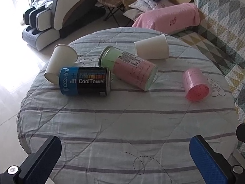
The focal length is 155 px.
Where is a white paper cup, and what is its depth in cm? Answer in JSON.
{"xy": [153, 47], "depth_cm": 40.2}
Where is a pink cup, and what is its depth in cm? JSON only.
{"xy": [195, 85], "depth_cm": 31.4}
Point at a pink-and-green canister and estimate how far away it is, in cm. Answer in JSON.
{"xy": [129, 67], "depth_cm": 34.5}
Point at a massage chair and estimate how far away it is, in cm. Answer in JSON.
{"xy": [67, 2], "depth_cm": 142.4}
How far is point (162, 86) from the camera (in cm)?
38.4
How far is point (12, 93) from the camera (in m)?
1.256
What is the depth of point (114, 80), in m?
0.394
